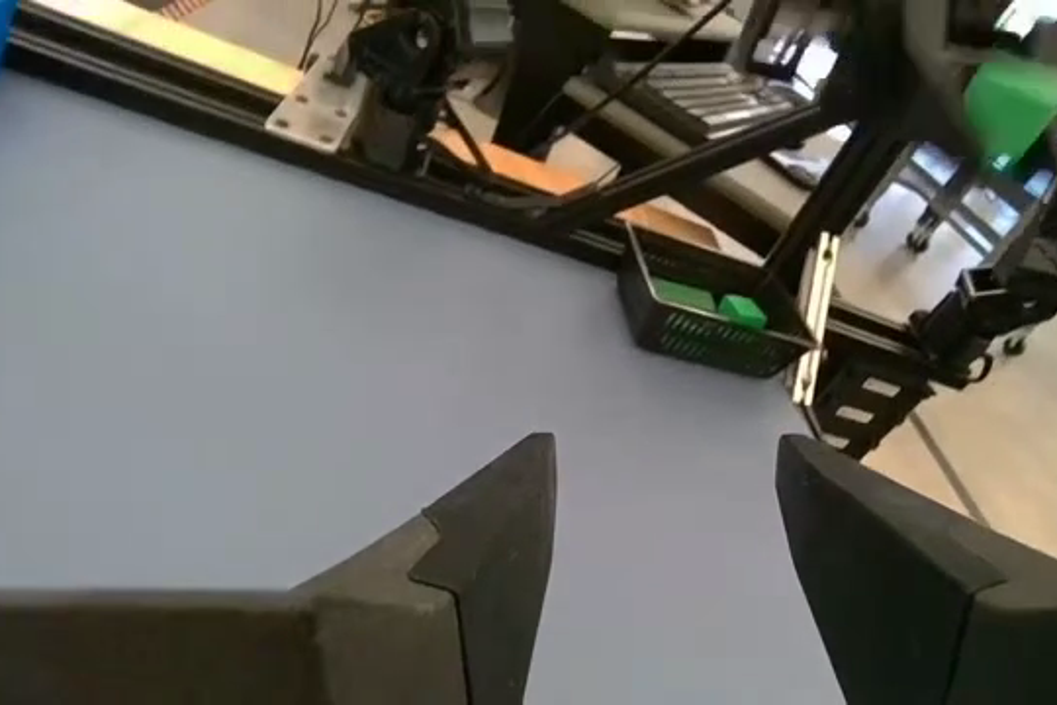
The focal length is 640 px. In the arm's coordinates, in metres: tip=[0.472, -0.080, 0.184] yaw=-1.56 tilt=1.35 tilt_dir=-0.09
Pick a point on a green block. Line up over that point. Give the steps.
Green block: pixel (1020, 102)
Going straight down, the gripper lands: below the picture
Error right in the picture ≈ 0.135 m
Error up in the picture ≈ 0.189 m
Picture right, in the arm's axes = (cos(yaw), sin(yaw)) = (cos(-1.56), sin(-1.56)) = (0.011, -1.000)
Picture up, in the arm's axes = (-sin(yaw), cos(yaw)) = (1.000, 0.011)
Move = error right × picture right + error up × picture up = 0.135 × (0.011, -1.000) + 0.189 × (1.000, 0.011) = (0.190, -0.133) m
Target = tip + move = (0.472, -0.080) + (0.190, -0.133) = (0.662, -0.213) m
Distance to move = √(0.190² + (-0.133)²) = 0.232 m
Lined up already (within 0.02 m)? 0.232 ≥ 0.02, so no
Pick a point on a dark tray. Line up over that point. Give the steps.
Dark tray: pixel (715, 322)
Going straight down, the gripper lands: below the picture
Error right in the picture ≈ 0.132 m
Error up in the picture ≈ 0.327 m
Picture right, in the arm's axes = (cos(yaw), sin(yaw)) = (cos(-1.56), sin(-1.56)) = (0.011, -1.000)
Picture up, in the arm's axes = (-sin(yaw), cos(yaw)) = (1.000, 0.011)
Move = error right × picture right + error up × picture up = 0.132 × (0.011, -1.000) + 0.327 × (1.000, 0.011) = (0.328, -0.128) m
Target = tip + move = (0.472, -0.080) + (0.328, -0.128) = (0.800, -0.208) m
Distance to move = √(0.328² + (-0.128)²) = 0.352 m
Lined up already (within 0.02 m)? 0.352 ≥ 0.02, so no
